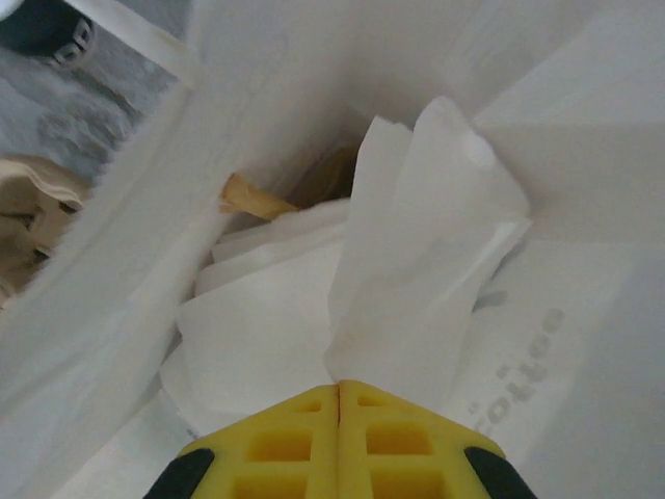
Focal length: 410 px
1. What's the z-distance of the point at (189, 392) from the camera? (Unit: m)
~0.190 meters
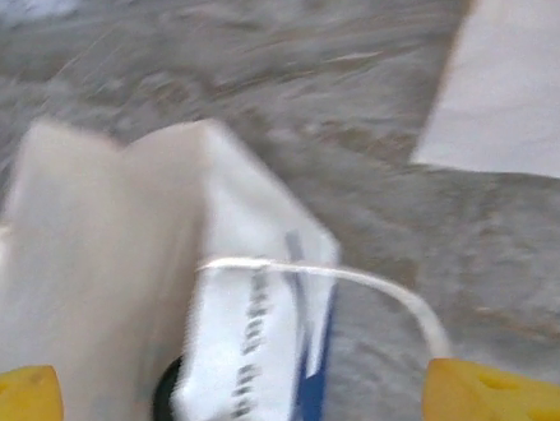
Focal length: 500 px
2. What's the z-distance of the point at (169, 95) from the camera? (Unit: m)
~0.617 meters
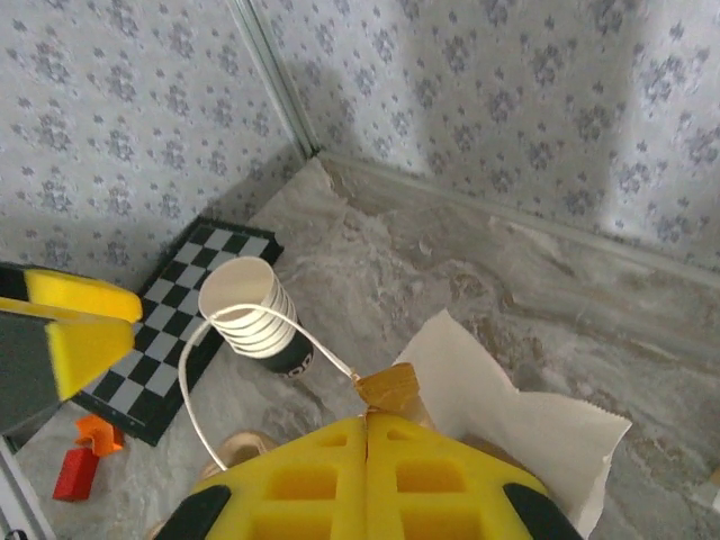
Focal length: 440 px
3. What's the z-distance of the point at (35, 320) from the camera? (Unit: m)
~0.178 meters
